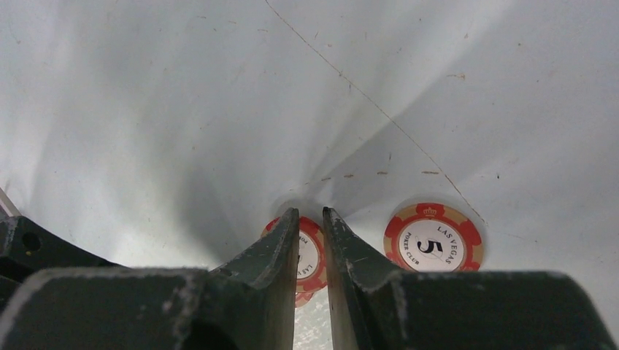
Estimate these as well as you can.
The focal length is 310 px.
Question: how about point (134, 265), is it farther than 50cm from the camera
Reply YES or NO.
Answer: NO

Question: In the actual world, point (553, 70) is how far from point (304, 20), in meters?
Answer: about 0.091m

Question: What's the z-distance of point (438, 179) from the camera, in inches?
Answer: about 4.9in

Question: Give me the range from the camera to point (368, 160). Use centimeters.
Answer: about 13.5cm

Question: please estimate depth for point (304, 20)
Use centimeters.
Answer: about 12.9cm

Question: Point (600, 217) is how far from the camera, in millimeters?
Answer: about 107mm

